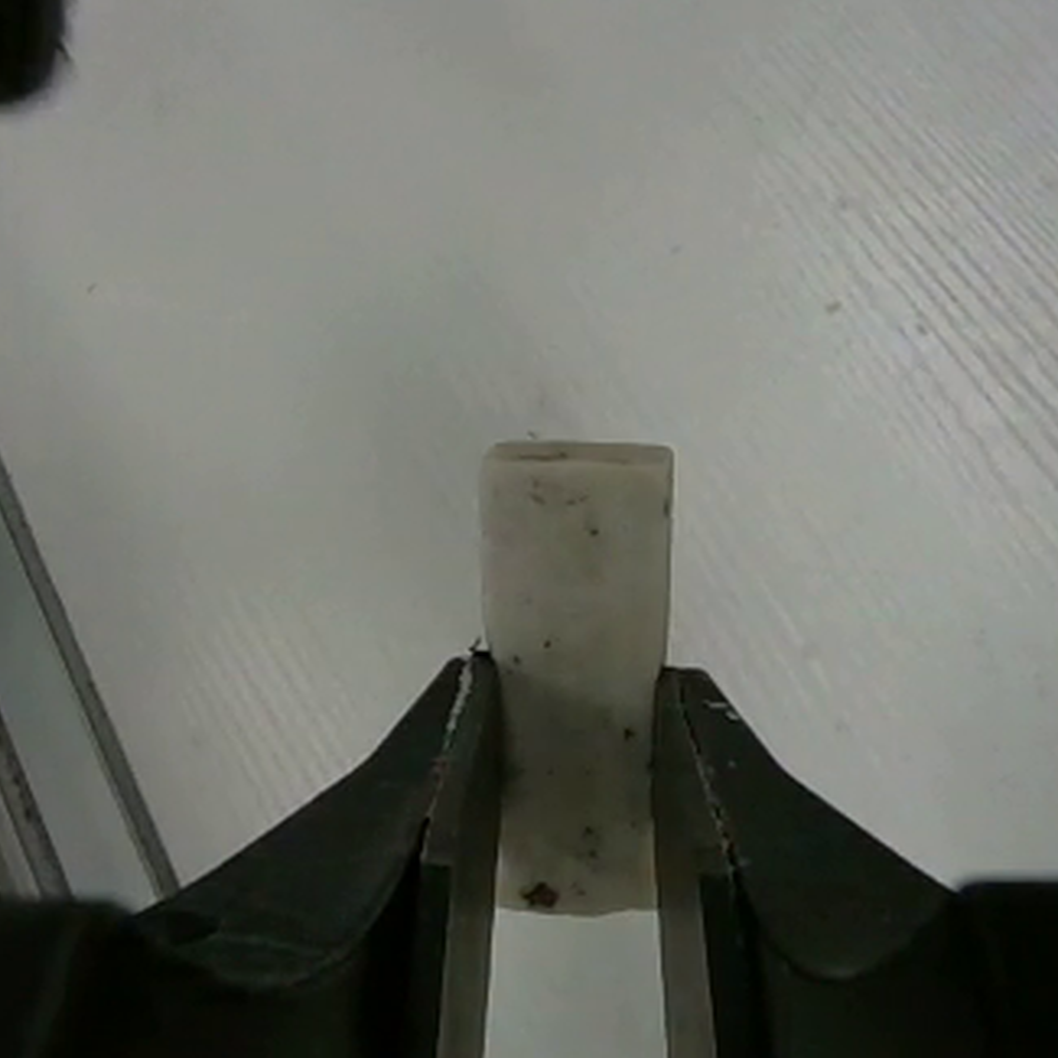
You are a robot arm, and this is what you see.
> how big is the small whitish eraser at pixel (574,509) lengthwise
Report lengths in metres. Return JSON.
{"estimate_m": 0.054}
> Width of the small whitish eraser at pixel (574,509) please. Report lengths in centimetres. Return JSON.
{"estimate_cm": 1.7}
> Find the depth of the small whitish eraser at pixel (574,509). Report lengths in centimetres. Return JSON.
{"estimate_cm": 13.8}
